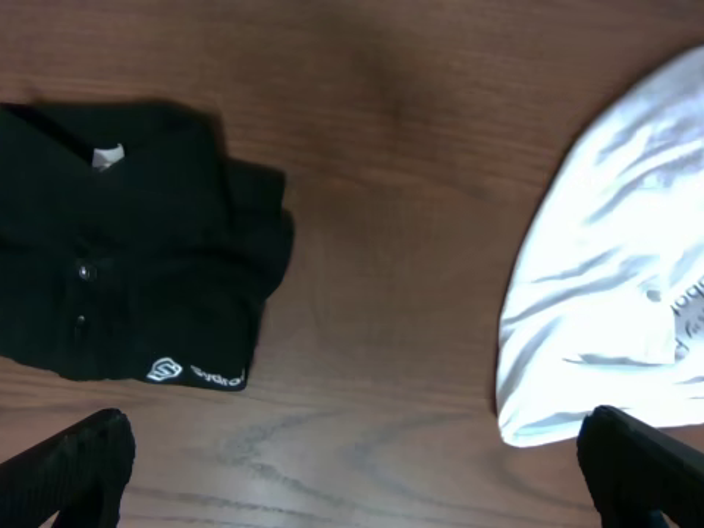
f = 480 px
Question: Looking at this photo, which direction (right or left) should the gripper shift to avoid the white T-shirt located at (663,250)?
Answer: Left

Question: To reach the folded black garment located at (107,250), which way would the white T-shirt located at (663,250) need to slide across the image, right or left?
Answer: Left

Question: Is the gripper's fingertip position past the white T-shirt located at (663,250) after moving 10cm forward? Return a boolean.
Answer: False

